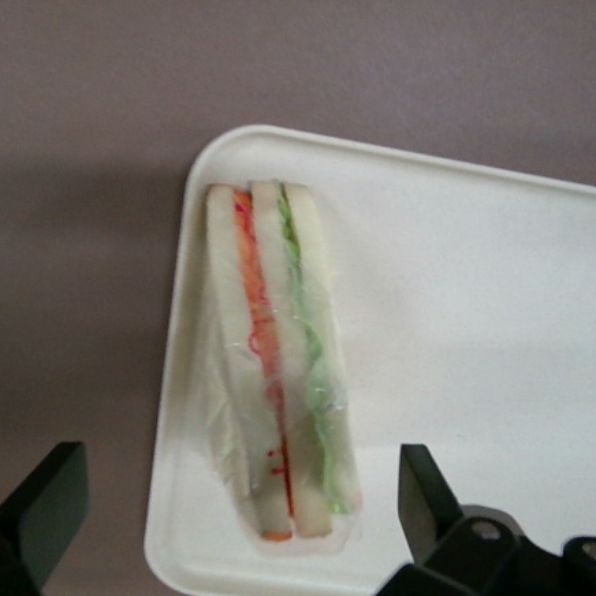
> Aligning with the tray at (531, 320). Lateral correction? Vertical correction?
Right by 13.9 centimetres and up by 1.3 centimetres.
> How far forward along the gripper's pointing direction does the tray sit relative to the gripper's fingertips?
Approximately 11.3 centimetres.
